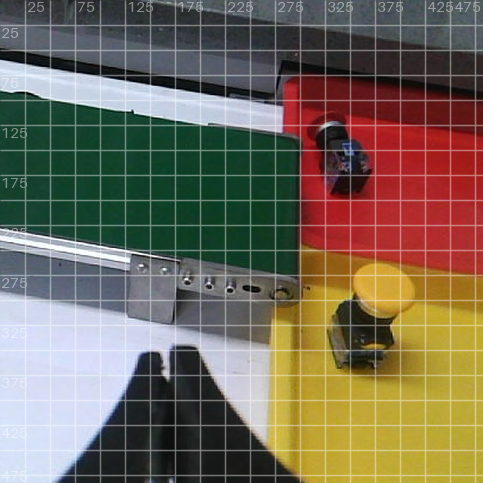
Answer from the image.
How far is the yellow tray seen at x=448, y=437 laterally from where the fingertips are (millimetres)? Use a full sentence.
To be in line with the yellow tray seen at x=448, y=437, the fingertips should slide 179 millimeters right.
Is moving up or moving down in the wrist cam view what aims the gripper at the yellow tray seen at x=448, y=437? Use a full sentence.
For pointing at the yellow tray seen at x=448, y=437, the required shift in the wrist image is down.
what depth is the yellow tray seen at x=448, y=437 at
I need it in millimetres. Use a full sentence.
The camera sees the yellow tray seen at x=448, y=437 at a depth of 375 millimeters.
